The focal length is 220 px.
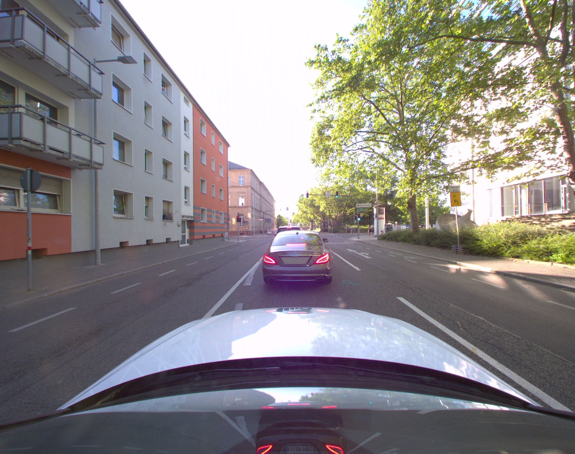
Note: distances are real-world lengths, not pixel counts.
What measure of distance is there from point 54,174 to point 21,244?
256cm

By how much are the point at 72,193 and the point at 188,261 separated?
5.05 m

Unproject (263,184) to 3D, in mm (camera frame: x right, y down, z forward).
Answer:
(-7648, -11219, 58784)

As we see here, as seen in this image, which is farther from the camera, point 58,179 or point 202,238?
point 202,238

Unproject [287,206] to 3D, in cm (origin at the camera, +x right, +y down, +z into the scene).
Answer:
(-94, -422, 4812)

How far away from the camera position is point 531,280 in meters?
6.12

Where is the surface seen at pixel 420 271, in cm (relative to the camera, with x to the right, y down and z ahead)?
(440, 153, 732)

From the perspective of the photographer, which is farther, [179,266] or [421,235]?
[421,235]

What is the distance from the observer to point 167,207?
1495 centimetres

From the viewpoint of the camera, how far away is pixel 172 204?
15.2 m

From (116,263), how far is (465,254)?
53.7 feet

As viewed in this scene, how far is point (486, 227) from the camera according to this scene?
10.9m

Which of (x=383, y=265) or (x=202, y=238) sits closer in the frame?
(x=383, y=265)

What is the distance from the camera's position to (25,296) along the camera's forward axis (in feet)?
17.3

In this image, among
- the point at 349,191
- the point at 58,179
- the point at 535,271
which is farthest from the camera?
the point at 349,191

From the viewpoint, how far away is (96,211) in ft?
29.9

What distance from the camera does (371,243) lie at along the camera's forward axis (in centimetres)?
1939

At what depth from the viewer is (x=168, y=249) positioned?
48.8ft

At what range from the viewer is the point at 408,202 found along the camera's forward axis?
1706cm

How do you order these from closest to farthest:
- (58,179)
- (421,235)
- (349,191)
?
(58,179)
(421,235)
(349,191)

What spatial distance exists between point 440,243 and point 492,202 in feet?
57.2

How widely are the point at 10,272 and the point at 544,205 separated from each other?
33.2m

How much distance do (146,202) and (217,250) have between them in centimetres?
555
